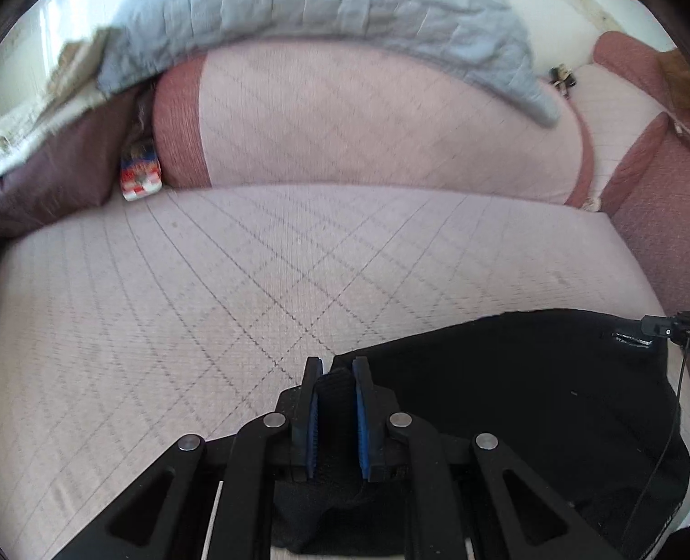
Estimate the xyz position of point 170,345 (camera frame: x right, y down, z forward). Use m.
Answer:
(-0.113, 0.041, 0.152)

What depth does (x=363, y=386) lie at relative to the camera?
0.315 ft

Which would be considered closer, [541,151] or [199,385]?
[199,385]

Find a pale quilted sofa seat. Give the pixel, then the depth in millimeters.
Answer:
(247, 282), 189 millimeters

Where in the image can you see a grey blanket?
[338, 22]

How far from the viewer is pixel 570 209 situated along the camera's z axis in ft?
1.044

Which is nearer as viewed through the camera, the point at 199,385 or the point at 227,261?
the point at 199,385

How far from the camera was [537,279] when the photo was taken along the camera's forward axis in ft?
0.744

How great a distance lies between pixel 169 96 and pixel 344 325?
29.5cm

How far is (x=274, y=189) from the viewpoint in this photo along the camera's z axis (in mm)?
265

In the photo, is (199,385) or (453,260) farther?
(453,260)

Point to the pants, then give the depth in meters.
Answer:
(520,396), 0.148 meters

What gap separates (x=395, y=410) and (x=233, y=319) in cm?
12.4

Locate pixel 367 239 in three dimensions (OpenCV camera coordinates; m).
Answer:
(0.019, -0.033, 0.228)

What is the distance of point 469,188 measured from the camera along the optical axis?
0.301m

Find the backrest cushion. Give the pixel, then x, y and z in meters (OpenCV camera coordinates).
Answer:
(384, 122), at (0.040, -0.158, 0.248)

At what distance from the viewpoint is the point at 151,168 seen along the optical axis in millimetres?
246

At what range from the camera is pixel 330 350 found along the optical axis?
16.6 cm

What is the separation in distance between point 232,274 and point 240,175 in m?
0.142

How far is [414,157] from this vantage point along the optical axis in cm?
27.5

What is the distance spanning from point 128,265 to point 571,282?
43.2 centimetres
